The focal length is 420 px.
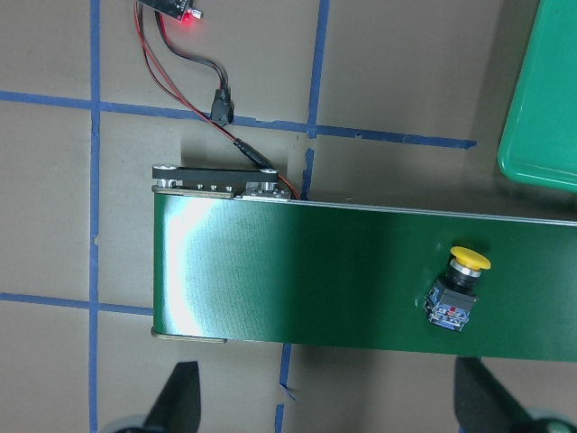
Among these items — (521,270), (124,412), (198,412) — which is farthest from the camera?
(124,412)

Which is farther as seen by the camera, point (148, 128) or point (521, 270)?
point (148, 128)

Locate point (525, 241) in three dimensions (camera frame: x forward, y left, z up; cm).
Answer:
(41.6, -23.3, -2.3)

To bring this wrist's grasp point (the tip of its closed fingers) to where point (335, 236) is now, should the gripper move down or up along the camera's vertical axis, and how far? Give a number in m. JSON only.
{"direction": "up", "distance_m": 0.039}

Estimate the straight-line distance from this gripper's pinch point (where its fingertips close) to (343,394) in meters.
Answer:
0.413

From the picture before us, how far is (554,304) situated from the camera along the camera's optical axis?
43.0 centimetres

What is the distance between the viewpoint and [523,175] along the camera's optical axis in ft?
1.465

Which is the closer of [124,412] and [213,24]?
[213,24]

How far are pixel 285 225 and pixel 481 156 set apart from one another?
24.0 centimetres

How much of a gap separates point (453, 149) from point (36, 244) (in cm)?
49.5

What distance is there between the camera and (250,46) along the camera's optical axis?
0.445 metres

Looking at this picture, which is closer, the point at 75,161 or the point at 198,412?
the point at 198,412

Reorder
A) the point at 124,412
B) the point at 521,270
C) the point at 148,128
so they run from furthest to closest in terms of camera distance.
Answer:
the point at 124,412 → the point at 148,128 → the point at 521,270

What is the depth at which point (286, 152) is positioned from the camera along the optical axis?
46.9cm

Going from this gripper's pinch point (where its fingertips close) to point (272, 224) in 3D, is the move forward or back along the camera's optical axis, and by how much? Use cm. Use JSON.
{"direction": "forward", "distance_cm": 25.2}

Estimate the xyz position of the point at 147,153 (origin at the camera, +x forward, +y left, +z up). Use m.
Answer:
(0.470, 0.161, 0.072)

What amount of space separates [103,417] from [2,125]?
379 mm

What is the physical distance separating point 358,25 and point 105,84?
279 mm

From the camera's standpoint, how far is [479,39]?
1.452 ft

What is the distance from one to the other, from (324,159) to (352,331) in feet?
0.621

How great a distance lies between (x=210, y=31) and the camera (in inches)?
17.40

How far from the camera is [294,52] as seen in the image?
44.6 centimetres

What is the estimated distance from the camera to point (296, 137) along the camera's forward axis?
0.465 meters

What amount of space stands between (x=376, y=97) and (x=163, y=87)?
23.2 cm

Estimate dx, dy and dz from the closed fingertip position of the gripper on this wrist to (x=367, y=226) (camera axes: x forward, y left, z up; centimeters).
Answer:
(25.3, -6.3, 4.9)

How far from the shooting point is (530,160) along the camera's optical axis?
469mm

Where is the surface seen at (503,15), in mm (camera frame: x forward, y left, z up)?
(438, -223, 213)
